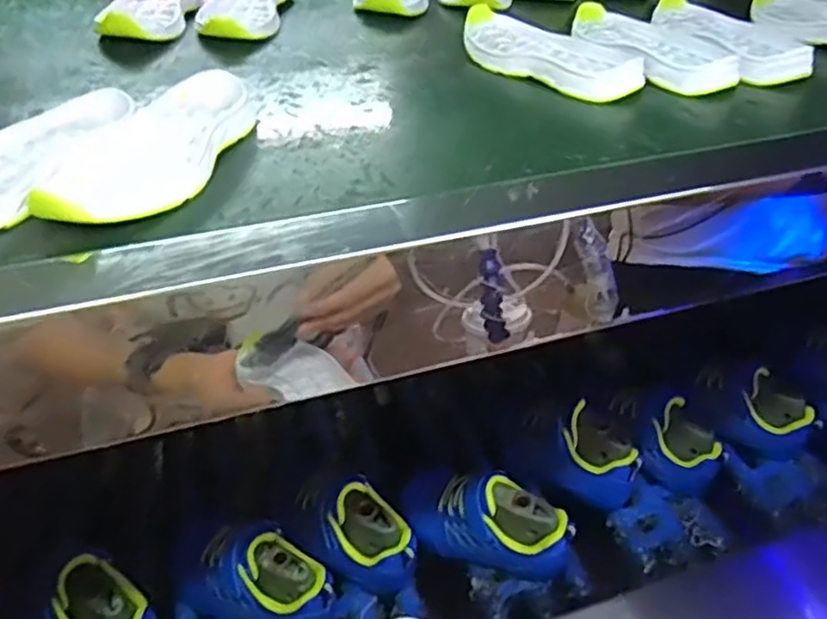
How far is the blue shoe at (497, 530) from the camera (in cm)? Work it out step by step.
Edges: (400, 496), (570, 541)
Real size parallel to the image plane: about 15.0 cm
Size in the image = sqrt((570 - 400)^2 + (541 - 496)^2) = 176 px
Focal length: about 680 px
Depth = focal length * real size / size in the image = 680 * 15.0 / 176 = 58.0 cm
